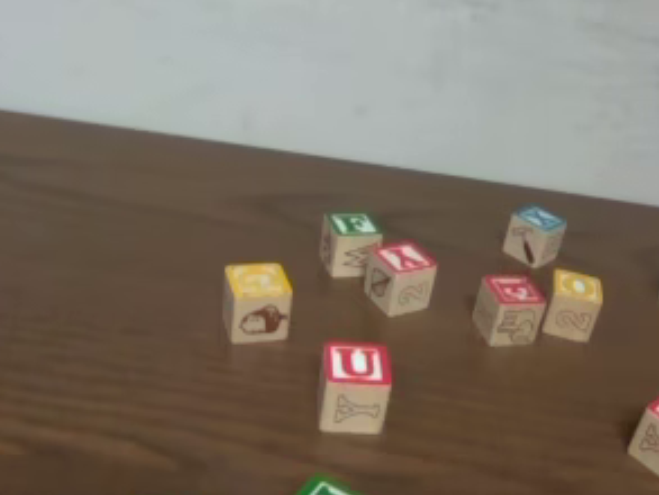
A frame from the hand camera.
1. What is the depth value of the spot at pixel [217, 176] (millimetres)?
About 563 millimetres from the camera.
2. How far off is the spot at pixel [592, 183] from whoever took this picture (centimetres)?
It's about 62.5 centimetres away.
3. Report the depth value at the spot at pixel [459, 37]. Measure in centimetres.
Maybe 57.1 centimetres.
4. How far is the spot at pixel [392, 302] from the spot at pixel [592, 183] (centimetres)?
It's about 29.5 centimetres.
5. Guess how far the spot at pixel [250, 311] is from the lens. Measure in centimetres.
38.2 centimetres or so.
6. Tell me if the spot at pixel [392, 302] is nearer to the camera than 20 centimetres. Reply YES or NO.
NO
